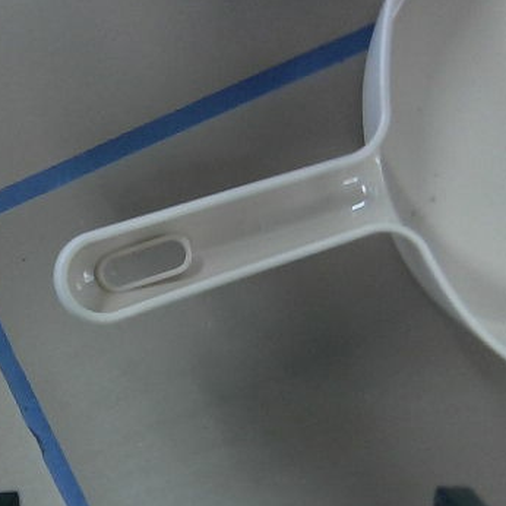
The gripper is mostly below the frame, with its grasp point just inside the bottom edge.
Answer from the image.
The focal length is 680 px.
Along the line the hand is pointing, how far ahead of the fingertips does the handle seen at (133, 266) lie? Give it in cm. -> 9.6 centimeters.
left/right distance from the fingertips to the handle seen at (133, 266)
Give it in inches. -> 1.1 inches to the left.
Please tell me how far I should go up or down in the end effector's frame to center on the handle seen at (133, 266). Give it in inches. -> 1.7 inches up.
